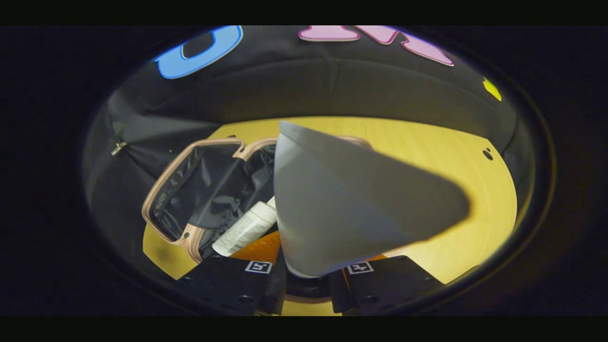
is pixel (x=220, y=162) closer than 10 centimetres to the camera no
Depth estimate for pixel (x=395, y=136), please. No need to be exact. roughly 31 centimetres
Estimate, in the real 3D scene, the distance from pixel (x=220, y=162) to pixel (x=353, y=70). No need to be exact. roughly 35 centimetres
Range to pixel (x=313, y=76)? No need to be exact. roughly 27 centimetres
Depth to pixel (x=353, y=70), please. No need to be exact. roughly 24 centimetres
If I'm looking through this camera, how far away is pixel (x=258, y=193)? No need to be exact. roughly 25 centimetres
